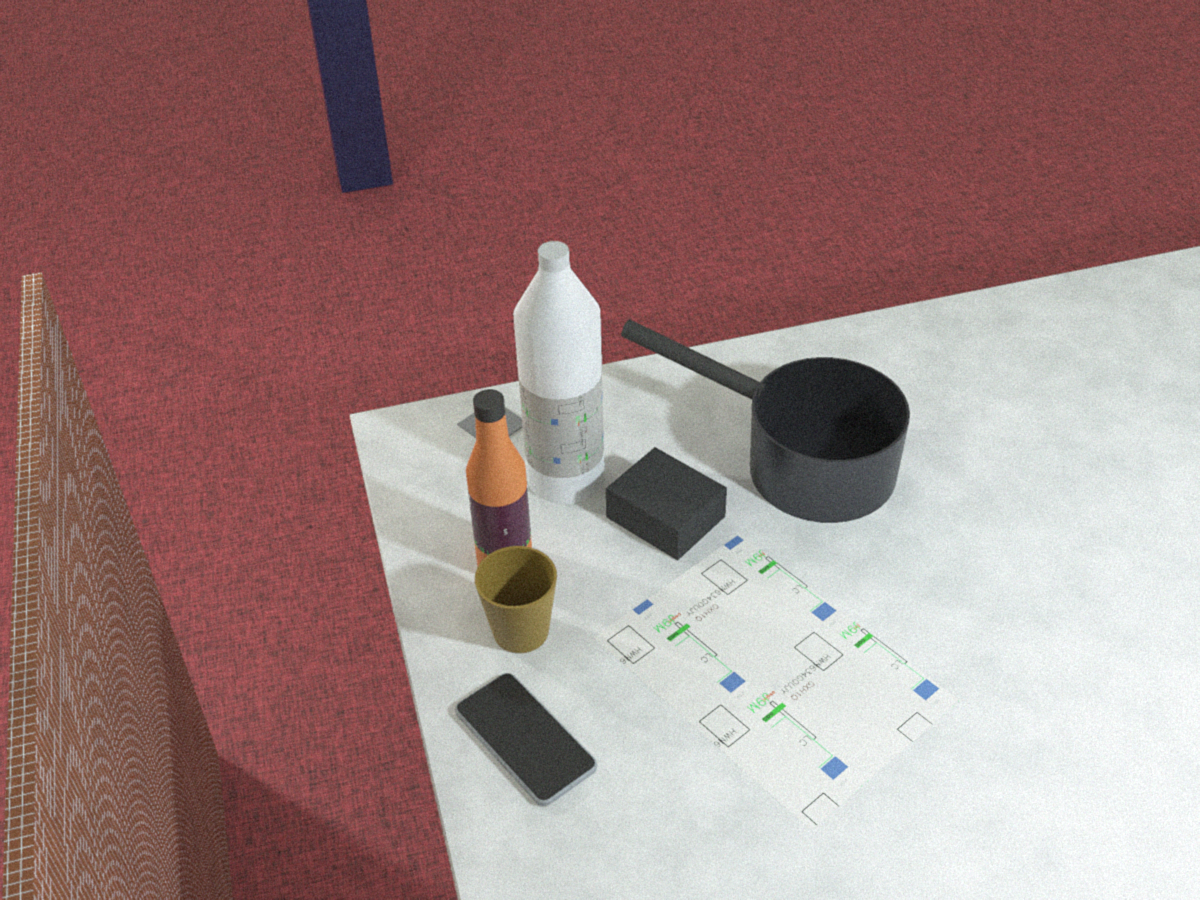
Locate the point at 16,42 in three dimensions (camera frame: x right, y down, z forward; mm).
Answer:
(-1512, -1056, 3649)

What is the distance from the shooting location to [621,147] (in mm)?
3219

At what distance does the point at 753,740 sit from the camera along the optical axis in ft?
4.37

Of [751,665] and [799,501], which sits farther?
[799,501]

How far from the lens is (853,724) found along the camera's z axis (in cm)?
134.1

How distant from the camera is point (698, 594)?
1462mm

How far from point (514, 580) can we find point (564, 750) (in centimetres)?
19.1

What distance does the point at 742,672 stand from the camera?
138.8 centimetres

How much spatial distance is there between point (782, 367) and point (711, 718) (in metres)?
0.43

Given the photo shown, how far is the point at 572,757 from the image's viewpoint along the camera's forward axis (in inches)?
51.66

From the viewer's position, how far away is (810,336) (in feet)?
5.78

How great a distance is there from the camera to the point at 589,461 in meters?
1.53

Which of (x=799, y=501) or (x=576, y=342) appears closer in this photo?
(x=576, y=342)

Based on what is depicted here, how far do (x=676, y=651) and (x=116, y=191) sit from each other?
7.267 feet

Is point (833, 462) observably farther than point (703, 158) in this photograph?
No

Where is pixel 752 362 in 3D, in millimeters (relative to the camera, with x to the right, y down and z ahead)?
(187, -107, 1728)

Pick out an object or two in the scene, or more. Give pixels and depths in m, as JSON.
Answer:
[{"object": "cup", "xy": [517, 586], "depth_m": 1.429}, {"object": "phone", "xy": [526, 739], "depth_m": 1.328}]

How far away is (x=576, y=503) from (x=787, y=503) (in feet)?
0.76
